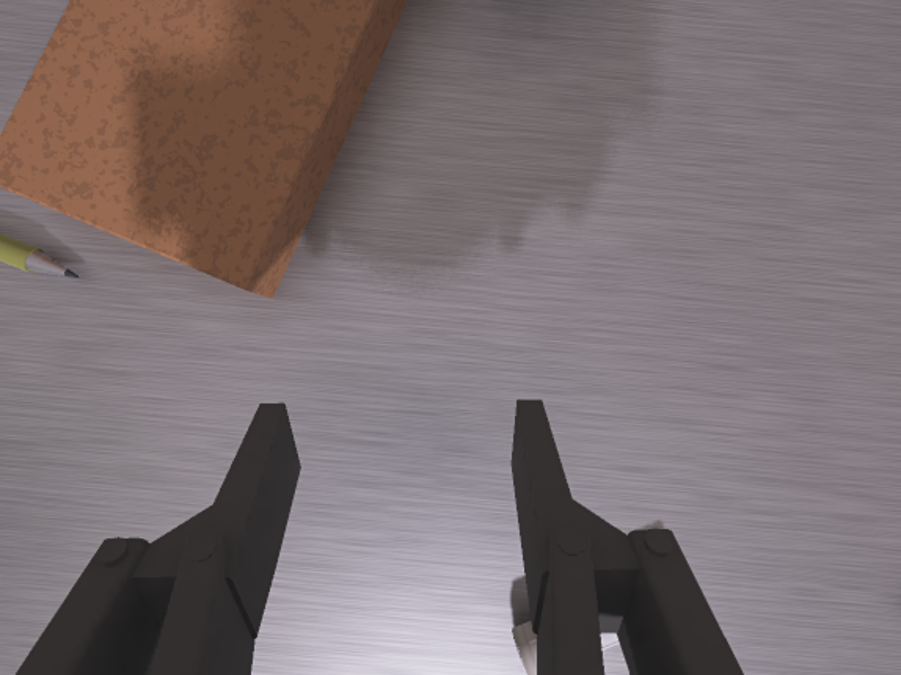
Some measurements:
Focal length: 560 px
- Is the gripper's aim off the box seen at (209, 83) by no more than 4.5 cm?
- no
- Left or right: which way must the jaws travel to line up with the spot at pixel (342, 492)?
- Left!
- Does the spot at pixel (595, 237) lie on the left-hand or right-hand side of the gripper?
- For the spot at pixel (595, 237), it's right.
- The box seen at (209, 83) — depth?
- The box seen at (209, 83) sits about 17 cm away.
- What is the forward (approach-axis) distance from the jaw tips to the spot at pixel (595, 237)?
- 8 cm in the pointing direction.
